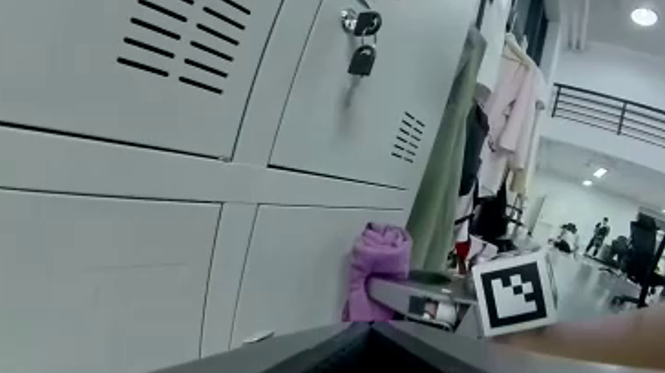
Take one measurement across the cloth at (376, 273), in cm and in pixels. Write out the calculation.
True size ≈ 6.4 cm
Endpoints: (348, 271), (405, 277)
Apparent size = √((405 - 348)² + (277 - 271)²) = 57 px
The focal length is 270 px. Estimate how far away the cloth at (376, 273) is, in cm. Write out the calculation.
Depth = focal length · true size / apparent size = 270 · 6.4 / 57 = 30.3 cm
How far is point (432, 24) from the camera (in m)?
0.328
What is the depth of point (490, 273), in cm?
22.6
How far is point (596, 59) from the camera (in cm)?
422.1
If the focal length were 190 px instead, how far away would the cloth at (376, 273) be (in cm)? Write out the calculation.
Depth = focal length · true size / apparent size = 190 · 6.4 / 57 = 21.3 cm
